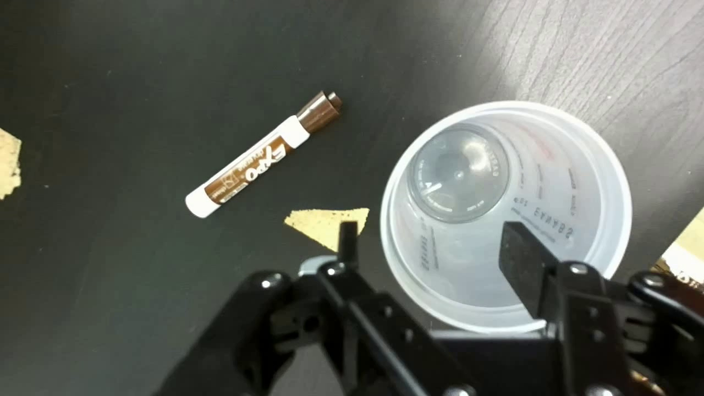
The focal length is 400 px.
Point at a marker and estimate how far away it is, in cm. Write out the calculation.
Location: (235, 176)
Opposite edges: (191, 211), (337, 97)
Size in the image = sqrt((337 - 191)**2 + (211 - 97)**2) = 185 px
Physical size ~ 12.3 cm
Depth = focal length * physical size / size in the image = 400 * 12.3 / 185 = 26.6 cm
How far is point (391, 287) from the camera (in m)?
0.288
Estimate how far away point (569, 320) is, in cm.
9.2
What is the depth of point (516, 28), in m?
0.239
